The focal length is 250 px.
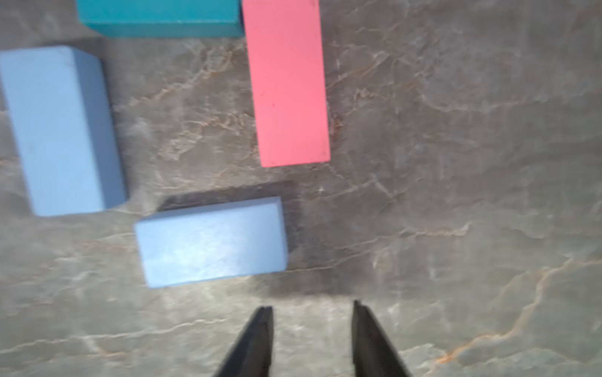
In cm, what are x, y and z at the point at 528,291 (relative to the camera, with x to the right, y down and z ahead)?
(11.8, 5.0, 12.8)

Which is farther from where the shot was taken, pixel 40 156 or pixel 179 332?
pixel 179 332

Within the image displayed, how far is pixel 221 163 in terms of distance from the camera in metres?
0.118

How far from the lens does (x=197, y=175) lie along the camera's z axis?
119 millimetres

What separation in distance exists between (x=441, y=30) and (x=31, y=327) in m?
0.238

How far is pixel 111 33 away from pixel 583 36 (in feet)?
0.684

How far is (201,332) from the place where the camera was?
132 millimetres

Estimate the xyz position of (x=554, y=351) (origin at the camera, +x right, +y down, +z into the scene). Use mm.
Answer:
(137, 82, 134)

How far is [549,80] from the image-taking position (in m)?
0.112

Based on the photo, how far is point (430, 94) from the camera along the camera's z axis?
0.113 m

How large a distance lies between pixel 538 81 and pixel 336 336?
15.1 centimetres

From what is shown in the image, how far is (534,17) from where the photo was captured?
0.353 feet

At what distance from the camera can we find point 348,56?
0.364ft

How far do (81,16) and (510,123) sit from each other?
186mm

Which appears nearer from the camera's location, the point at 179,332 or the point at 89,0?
the point at 89,0

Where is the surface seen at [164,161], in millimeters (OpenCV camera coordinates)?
(-63, -12, 118)

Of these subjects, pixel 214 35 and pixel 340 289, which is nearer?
pixel 214 35

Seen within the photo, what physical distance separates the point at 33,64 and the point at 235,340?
141 millimetres

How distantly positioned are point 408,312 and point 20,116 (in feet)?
0.623

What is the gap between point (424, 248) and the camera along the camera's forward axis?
125 mm

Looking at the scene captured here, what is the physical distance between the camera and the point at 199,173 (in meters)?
0.119
